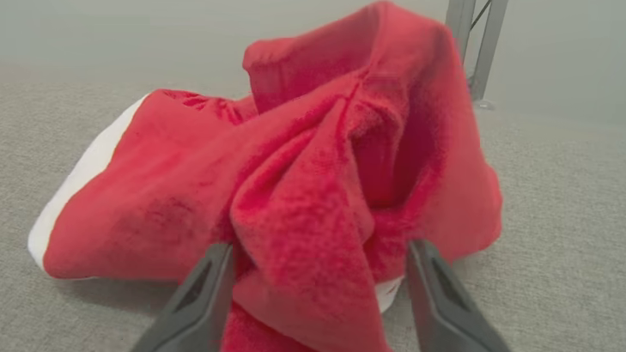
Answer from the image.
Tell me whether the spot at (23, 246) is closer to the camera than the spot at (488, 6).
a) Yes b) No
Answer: a
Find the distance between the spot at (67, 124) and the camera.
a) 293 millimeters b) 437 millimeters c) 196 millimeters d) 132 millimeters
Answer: a
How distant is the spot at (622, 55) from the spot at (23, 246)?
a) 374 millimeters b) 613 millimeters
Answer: b
